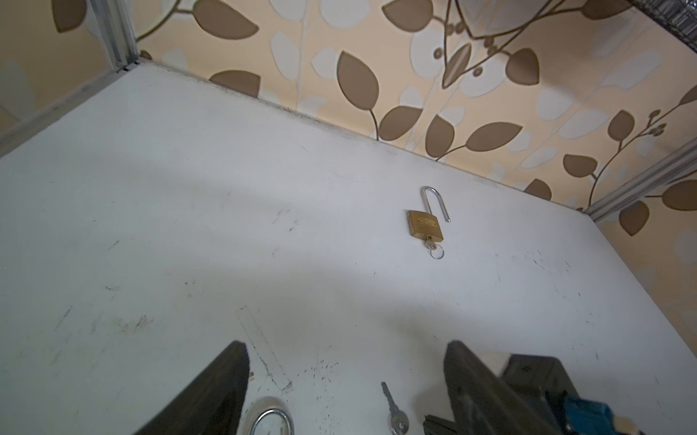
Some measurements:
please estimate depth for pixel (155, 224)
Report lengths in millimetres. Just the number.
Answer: 276
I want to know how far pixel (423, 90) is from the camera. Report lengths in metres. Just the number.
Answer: 0.49
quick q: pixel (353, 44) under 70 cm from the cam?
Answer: yes
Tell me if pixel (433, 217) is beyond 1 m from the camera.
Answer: no
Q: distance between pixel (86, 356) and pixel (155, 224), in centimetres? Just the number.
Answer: 13
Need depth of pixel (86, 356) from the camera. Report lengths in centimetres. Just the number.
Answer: 20
